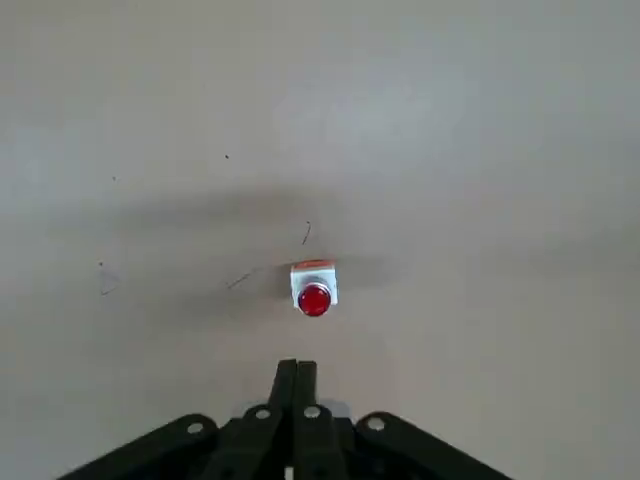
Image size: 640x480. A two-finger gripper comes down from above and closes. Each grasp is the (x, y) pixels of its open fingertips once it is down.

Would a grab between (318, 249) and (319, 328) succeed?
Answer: Yes

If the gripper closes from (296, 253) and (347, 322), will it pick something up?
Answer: Yes

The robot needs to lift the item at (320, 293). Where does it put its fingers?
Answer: [[312, 328], [316, 249]]

